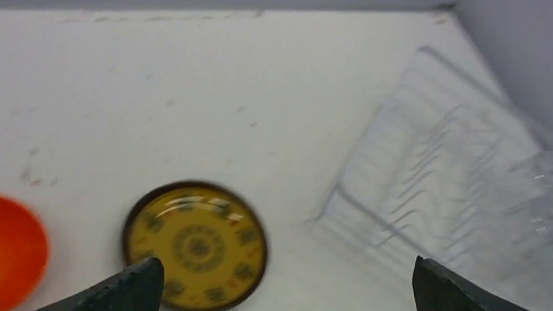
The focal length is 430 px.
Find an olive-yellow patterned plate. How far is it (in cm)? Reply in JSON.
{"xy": [206, 235], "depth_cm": 46.1}
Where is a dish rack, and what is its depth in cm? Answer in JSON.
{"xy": [454, 179], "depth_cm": 66.5}
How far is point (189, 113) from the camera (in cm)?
53.9
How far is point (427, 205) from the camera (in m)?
0.620
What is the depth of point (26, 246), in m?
0.373
